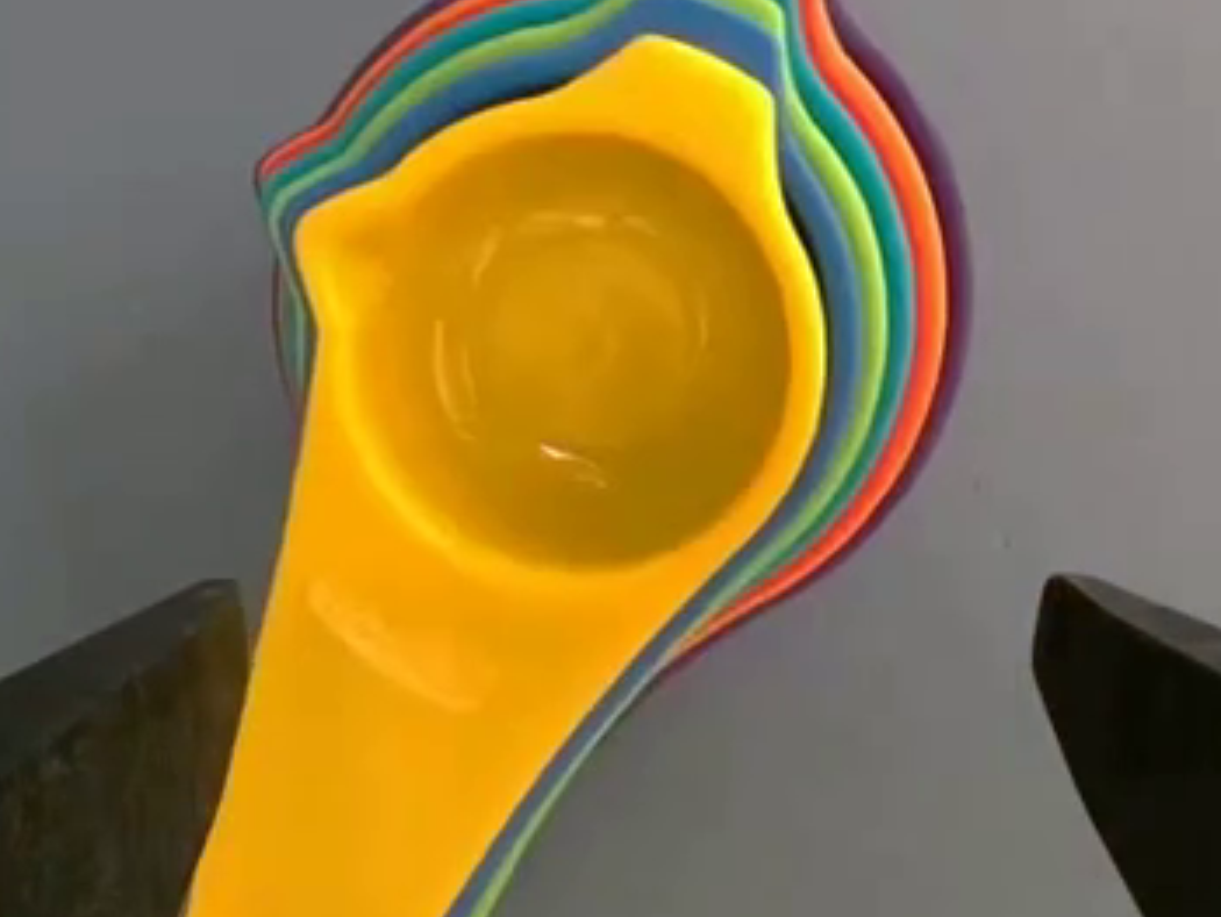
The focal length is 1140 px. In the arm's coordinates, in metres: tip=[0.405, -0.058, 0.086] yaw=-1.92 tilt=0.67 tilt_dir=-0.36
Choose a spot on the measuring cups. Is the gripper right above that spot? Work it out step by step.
Measuring cups: pixel (587, 399)
Going straight down, the gripper lands at: (674, 655)
Gap right in the image: about -0.009 m
Gap up in the image: about 0.027 m
Image right, in the arm's axes = (cos(yaw), sin(yaw)) = (cos(-1.92), sin(-1.92)) = (-0.342, -0.940)
Image up, in the arm's axes = (-sin(yaw), cos(yaw)) = (0.940, -0.342)
Move = gap right * image right + gap up * image up = -0.009 * (-0.342, -0.940) + 0.027 * (0.940, -0.342) = (0.028, -0.001) m
Target = tip + move = (0.405, -0.058) + (0.028, -0.001) = (0.433, -0.059) m
Length of the move = sqrt(0.028^2 + (-0.001)^2) = 0.028 m
Lined up (within 0.02 m)? 0.028 >= 0.02, so no
